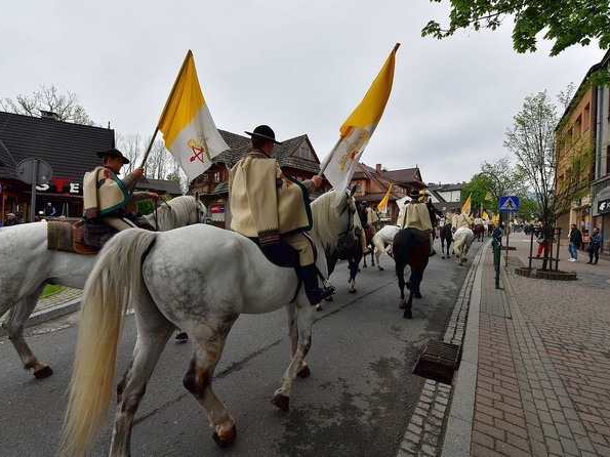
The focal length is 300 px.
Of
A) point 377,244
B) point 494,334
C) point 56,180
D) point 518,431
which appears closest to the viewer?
point 518,431

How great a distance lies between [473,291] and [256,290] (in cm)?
711

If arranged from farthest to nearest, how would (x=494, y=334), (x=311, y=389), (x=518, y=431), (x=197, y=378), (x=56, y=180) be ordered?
(x=56, y=180)
(x=494, y=334)
(x=311, y=389)
(x=518, y=431)
(x=197, y=378)

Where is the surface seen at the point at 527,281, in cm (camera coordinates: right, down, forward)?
(701, 166, 955)

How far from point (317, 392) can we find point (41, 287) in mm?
3181

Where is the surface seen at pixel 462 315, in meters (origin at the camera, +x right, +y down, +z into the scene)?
(3.03, 1.67, 5.79)

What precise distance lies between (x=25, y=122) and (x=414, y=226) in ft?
94.3

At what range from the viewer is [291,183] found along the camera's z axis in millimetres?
2521

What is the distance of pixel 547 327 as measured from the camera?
5159 millimetres

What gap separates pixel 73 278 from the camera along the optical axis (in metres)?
3.01

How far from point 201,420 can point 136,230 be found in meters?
1.74

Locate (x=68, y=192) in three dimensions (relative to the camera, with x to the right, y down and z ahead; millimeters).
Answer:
(-15743, -2424, 19113)

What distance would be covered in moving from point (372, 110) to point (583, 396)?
3.64 metres

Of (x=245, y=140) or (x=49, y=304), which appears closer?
(x=49, y=304)

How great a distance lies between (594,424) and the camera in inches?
103

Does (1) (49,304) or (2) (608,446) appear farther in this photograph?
(1) (49,304)

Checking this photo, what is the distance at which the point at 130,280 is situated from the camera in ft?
6.30

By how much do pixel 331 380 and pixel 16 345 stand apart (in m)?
3.38

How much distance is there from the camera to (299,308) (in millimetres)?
2854

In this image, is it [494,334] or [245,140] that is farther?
[245,140]

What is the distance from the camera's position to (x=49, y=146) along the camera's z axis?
21.2 metres

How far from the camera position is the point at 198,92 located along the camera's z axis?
12.2 feet

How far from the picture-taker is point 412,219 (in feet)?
21.3
